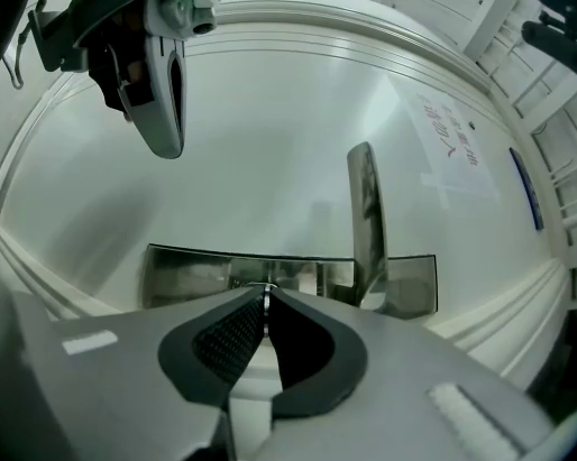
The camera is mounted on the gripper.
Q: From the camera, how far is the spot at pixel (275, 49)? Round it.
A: 25 centimeters
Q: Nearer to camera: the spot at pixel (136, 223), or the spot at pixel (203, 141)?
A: the spot at pixel (136, 223)
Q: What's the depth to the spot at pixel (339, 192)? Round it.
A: 19 centimeters
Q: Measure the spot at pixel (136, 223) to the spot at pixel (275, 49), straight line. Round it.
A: 44 centimeters
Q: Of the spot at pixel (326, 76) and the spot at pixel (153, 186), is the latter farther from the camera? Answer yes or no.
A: no
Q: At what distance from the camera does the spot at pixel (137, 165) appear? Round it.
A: 17 centimeters
